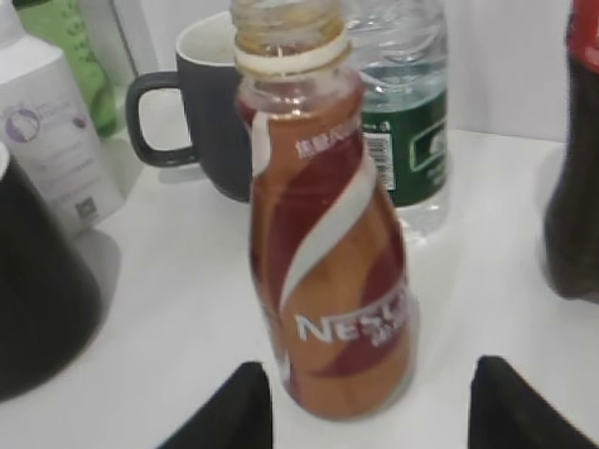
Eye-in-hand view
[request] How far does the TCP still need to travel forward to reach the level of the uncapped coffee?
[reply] ~7.8 centimeters
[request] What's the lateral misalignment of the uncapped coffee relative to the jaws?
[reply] Left: 1.1 centimeters
